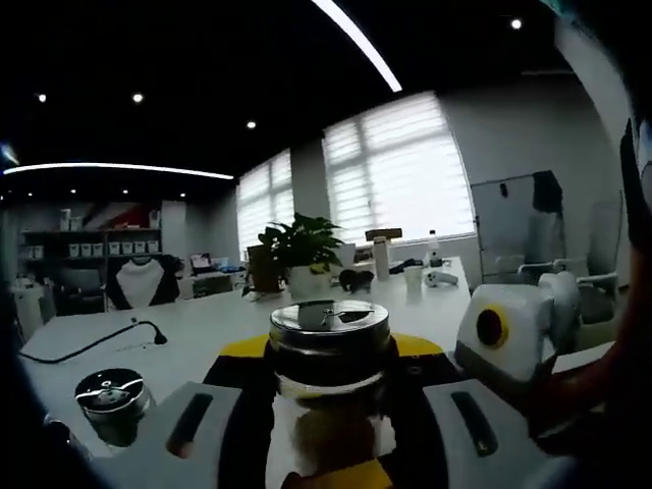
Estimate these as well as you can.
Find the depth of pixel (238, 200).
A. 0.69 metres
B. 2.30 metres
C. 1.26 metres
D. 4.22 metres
D
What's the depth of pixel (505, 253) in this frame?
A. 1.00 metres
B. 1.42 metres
B
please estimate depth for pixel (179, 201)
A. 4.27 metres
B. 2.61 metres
A
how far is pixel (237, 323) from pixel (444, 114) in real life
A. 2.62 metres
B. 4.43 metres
A
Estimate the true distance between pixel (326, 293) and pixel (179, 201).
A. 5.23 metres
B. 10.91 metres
A
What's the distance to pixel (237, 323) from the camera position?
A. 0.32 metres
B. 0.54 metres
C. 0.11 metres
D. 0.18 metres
B
